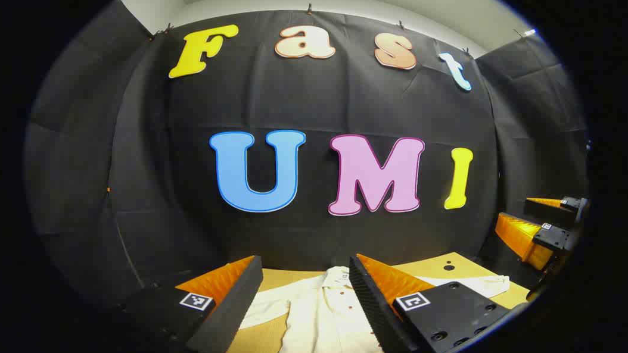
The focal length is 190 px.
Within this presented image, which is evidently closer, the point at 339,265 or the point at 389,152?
the point at 389,152

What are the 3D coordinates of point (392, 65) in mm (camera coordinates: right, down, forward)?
(334, -519, 619)

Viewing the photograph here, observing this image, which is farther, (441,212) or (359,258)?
(441,212)

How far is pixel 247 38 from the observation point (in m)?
0.576

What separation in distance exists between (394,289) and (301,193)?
571 millimetres

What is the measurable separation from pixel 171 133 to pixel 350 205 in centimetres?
75.3

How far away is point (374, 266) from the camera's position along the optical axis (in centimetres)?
12.1

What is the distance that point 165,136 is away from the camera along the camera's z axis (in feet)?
1.885

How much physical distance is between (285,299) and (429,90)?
1.070 meters

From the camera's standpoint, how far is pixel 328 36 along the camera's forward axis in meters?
0.600

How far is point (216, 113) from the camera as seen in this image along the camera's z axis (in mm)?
587

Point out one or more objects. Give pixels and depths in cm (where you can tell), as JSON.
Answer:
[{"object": "table", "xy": [260, 350]}, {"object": "cloth wall", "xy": [343, 105], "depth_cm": 61.7}, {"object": "bench", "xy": [450, 264], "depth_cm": 61.8}, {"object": "shirt", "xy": [319, 326]}]

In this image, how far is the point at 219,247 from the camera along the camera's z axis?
69.7cm

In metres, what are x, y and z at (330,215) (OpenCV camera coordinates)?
(0.059, 0.160, 0.668)

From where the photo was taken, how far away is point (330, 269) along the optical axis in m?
0.691

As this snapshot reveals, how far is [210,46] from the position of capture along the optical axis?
0.557 m

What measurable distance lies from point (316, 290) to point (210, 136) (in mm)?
739
